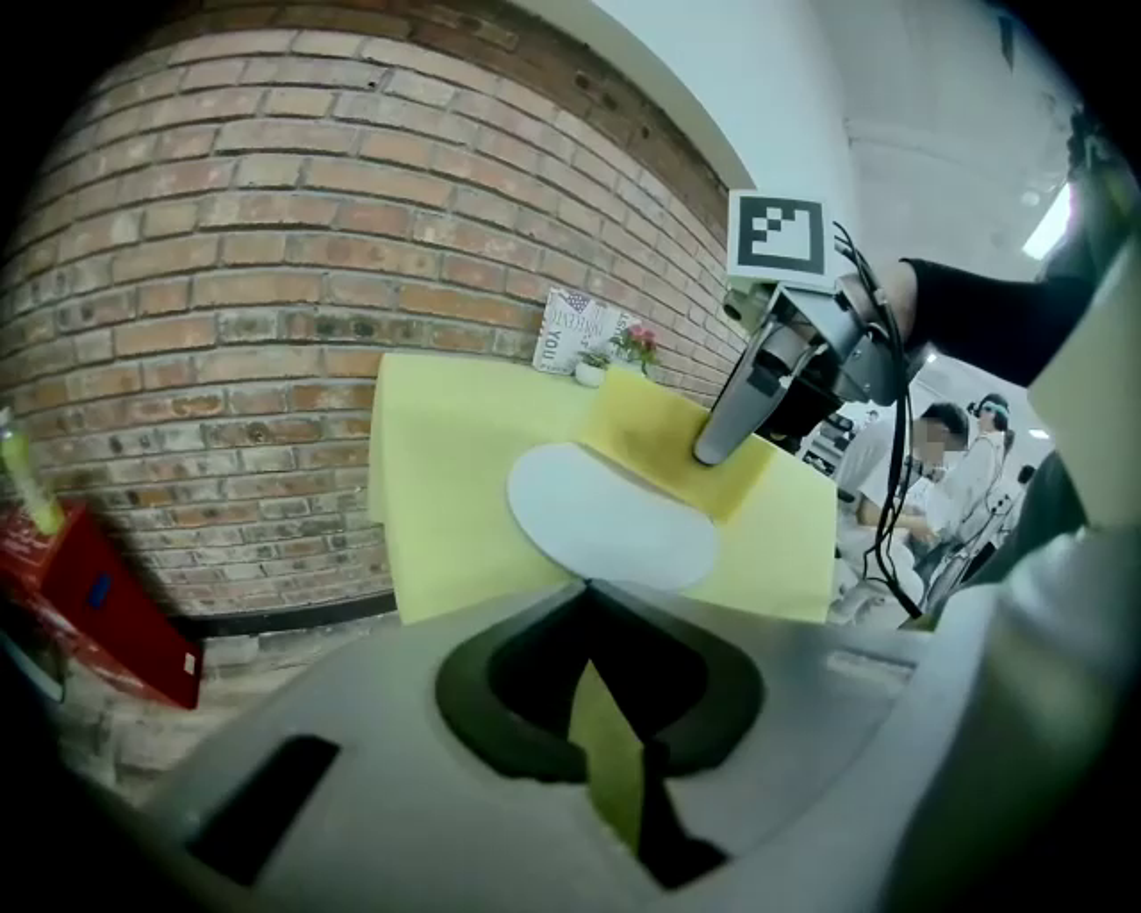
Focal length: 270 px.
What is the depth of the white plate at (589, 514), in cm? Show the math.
True size ≈ 13.8 cm
Edge pixels: (509, 472), (700, 577)
Apparent size = √((700 - 509)² + (577 - 472)²) = 218 px
Depth = focal length · true size / apparent size = 270 · 13.8 / 218 = 17.1 cm
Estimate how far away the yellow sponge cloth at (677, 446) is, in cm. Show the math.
True size ≈ 14.1 cm
Edge pixels: (593, 401), (752, 487)
Apparent size = √((752 - 593)² + (487 - 401)²) = 181 px
Depth = focal length · true size / apparent size = 270 · 14.1 / 181 = 21.0 cm
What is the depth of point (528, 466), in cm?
19.3
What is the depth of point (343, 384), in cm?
36.1
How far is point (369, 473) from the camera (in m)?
0.454
